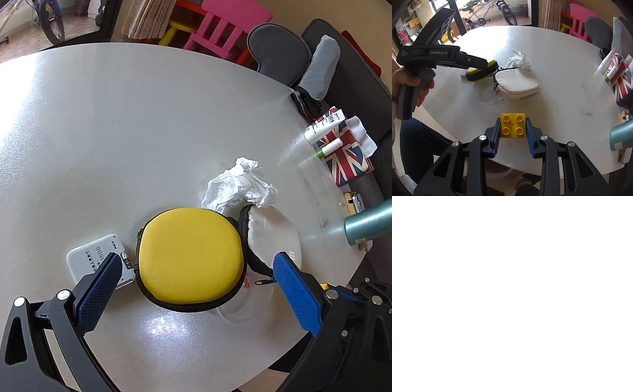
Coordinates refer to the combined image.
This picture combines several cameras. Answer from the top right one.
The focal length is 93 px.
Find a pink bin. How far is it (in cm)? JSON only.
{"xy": [497, 170], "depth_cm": 37.8}
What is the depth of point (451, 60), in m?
0.094
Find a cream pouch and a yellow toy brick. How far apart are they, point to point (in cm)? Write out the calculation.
Cream pouch: pixel (517, 82), depth ≈ 16.4 cm
Yellow toy brick: pixel (513, 127), depth ≈ 10.8 cm
Gap across the image ≈ 6.4 cm
Depth gap = 16.4 − 10.8 = 5.6 cm
Total distance = √(gap across the image² + depth gap²) = √(6.4² + 5.6²) = 8.5 cm
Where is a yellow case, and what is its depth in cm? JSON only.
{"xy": [481, 72], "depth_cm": 16.8}
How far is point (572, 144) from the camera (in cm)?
6.3
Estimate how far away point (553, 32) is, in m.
0.323
